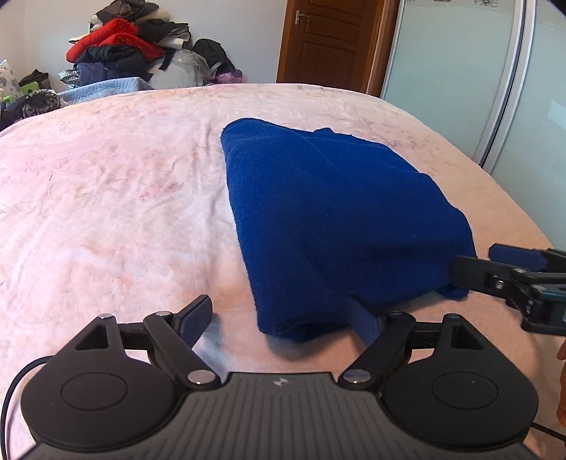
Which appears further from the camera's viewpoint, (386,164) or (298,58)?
(298,58)

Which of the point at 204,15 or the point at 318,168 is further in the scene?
the point at 204,15

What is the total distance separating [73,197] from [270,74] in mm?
2330

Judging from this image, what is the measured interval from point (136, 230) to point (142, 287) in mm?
62

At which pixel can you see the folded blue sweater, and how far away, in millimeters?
[332,226], 176 millimeters

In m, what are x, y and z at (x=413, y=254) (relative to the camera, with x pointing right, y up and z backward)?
(0.099, -0.015, -0.178)

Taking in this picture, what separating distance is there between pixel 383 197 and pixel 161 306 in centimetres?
18.7

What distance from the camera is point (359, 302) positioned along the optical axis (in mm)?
124

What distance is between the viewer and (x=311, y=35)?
183.8 cm

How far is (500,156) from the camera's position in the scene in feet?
1.990

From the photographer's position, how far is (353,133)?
43.1 centimetres

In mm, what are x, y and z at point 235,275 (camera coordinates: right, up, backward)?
(-31, -29, -185)

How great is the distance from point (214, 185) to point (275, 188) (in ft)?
0.335

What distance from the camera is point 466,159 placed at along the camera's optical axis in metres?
0.442

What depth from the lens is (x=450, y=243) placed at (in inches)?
7.09

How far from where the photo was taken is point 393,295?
6.34 inches

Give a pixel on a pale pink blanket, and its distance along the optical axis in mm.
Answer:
[113, 198], 231 mm

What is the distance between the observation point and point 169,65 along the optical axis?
4.776 feet

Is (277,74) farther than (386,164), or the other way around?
(277,74)
